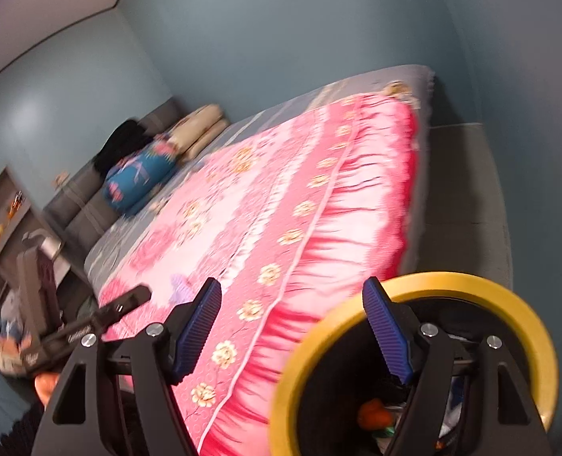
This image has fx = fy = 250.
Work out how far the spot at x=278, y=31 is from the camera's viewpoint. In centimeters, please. 130.9 centimeters
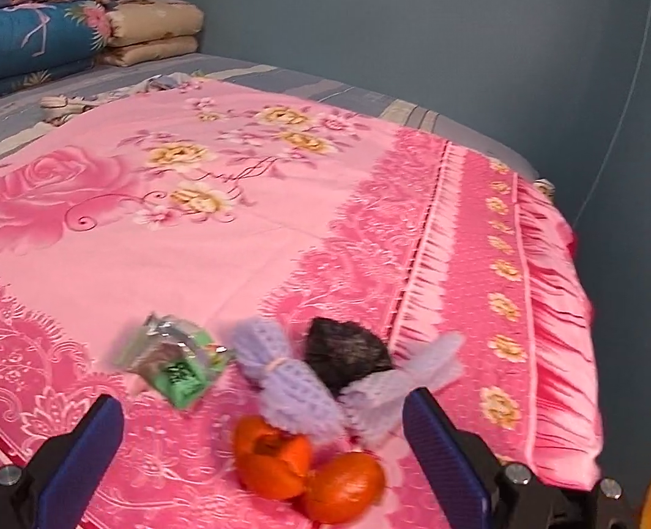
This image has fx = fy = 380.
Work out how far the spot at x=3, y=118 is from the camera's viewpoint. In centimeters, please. 67.9 centimeters
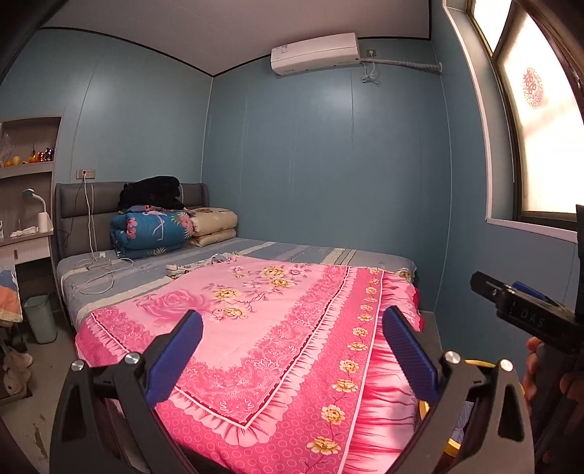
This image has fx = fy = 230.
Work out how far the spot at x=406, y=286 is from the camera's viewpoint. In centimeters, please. 94.4 centimeters
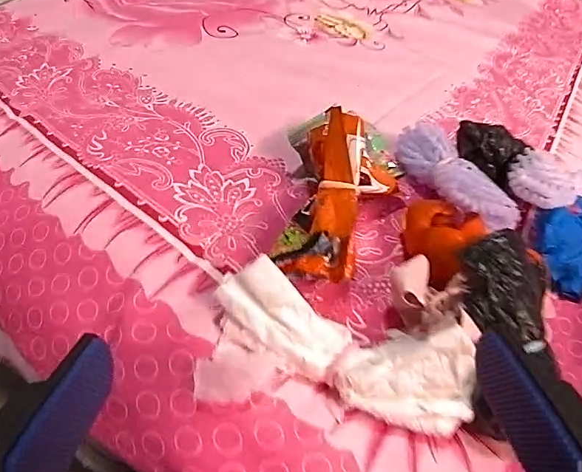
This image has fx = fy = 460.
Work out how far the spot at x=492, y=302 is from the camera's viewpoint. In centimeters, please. 22.4 centimeters
